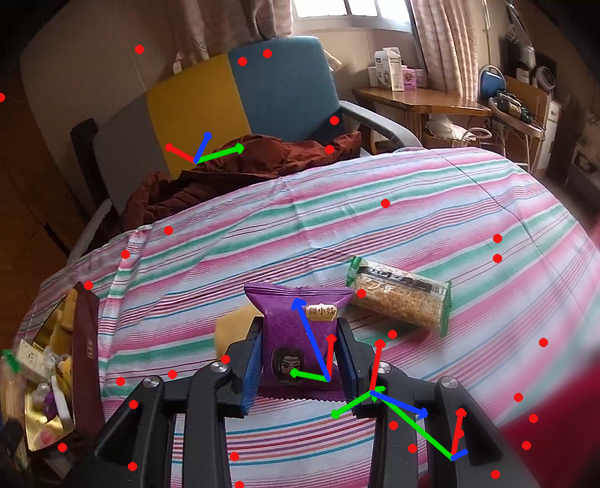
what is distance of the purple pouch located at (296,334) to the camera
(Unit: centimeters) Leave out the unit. 10.1
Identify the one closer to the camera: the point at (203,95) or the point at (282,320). point at (282,320)
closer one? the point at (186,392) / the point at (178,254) point at (186,392)
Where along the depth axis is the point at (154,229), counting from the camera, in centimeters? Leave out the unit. 40.3
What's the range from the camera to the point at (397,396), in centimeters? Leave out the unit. 6.0
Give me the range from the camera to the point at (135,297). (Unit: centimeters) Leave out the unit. 28.6
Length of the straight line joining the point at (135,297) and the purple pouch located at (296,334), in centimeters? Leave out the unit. 30.9
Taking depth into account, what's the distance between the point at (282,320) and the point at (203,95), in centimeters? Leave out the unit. 94.6
